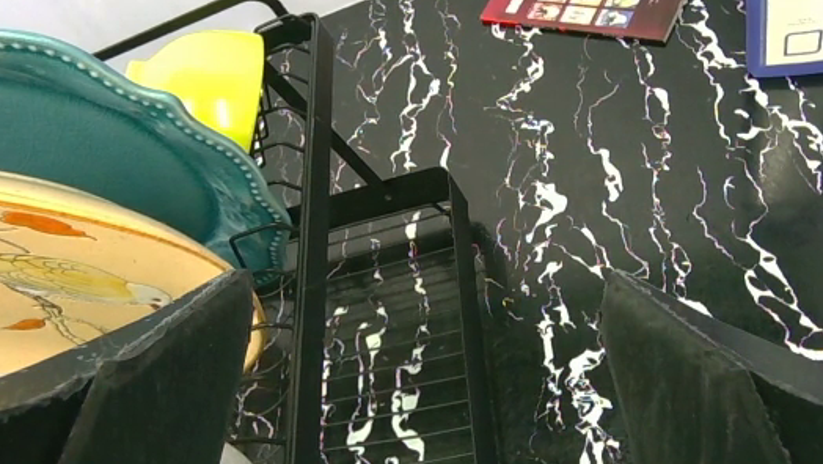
Prompt: If the camera wanted to lean toward the teal plate located at (24, 103), which way would it lean, right or left?
Response: left

Prompt: Which way should the camera pan to bring the teal plate located at (24, 103) to the centre of the view, left or right?
Response: left

